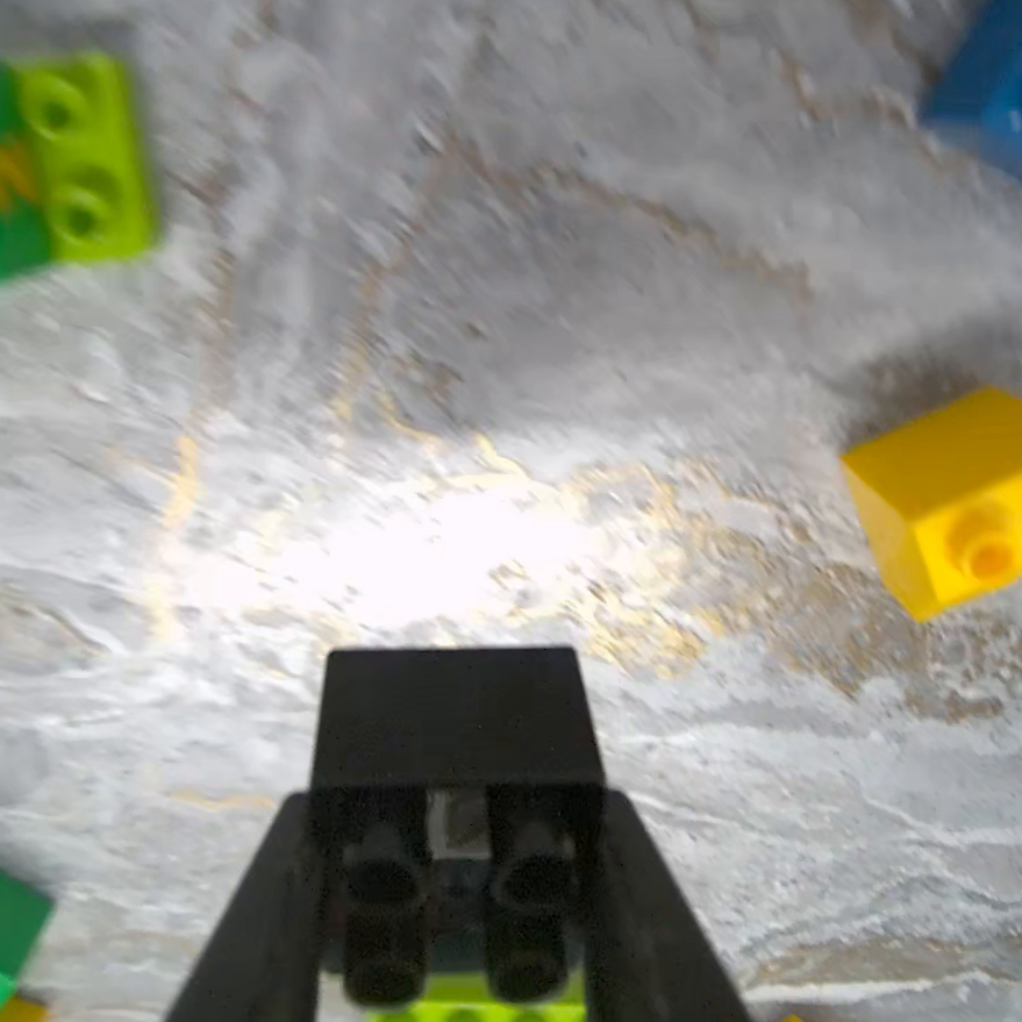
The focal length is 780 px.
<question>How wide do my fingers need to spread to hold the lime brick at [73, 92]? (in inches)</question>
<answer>I'd say 0.7 in.</answer>
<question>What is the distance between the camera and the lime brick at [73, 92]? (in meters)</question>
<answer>0.128 m from the camera.</answer>
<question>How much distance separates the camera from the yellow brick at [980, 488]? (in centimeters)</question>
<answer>It's roughly 13.0 cm from the lens.</answer>
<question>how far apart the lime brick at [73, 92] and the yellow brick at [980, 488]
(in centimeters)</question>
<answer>Around 16.1 cm, point to point.</answer>
